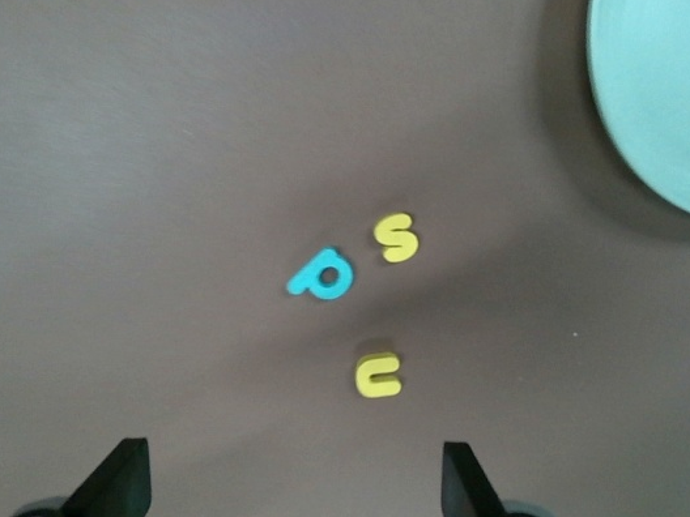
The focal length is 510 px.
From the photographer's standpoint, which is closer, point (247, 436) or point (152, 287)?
point (152, 287)

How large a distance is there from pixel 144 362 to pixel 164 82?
0.149 meters

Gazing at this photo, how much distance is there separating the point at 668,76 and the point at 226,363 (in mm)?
275

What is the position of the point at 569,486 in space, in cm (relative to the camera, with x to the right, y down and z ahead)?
(14.1, 14.4, 31.6)

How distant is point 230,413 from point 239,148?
5.87 inches

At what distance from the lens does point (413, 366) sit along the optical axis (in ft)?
0.949

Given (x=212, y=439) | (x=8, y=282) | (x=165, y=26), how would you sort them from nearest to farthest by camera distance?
(x=165, y=26), (x=8, y=282), (x=212, y=439)

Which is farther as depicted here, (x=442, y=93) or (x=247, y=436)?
(x=247, y=436)

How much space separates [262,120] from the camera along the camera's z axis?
253mm

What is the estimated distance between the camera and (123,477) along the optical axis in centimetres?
12.9

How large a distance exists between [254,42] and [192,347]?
0.162m

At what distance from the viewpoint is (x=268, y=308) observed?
27.5 cm

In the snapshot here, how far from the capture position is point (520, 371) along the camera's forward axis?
0.295 meters

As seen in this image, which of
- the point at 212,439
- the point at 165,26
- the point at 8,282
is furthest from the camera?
the point at 212,439

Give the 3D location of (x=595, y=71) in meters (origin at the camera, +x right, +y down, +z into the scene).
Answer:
(0.113, -0.084, 0.230)

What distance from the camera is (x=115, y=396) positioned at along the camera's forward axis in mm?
280

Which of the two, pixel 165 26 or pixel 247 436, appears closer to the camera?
pixel 165 26

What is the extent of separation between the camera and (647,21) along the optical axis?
0.821ft

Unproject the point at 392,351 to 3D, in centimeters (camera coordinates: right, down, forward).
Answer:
(2.7, 5.3, 28.6)

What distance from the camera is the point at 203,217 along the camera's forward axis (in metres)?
0.261

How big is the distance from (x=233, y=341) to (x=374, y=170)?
0.120 m

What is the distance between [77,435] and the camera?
284 mm

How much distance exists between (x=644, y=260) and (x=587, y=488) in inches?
5.88
